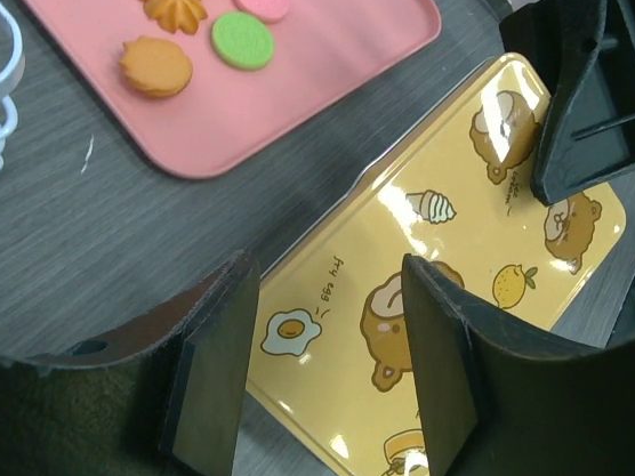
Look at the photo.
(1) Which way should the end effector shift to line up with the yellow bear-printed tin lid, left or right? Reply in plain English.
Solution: right
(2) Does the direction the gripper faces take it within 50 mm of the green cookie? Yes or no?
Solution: No.
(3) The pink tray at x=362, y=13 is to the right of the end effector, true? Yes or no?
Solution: Yes.
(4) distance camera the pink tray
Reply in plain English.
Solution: Close to 384 mm.
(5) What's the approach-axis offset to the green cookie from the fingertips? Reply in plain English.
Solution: 206 mm ahead.
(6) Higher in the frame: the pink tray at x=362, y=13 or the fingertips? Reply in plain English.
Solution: The pink tray at x=362, y=13 is higher in the frame.
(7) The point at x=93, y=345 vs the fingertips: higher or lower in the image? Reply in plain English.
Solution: The point at x=93, y=345 is lower in the image.
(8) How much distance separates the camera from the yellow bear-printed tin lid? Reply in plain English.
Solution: That's 191 mm.
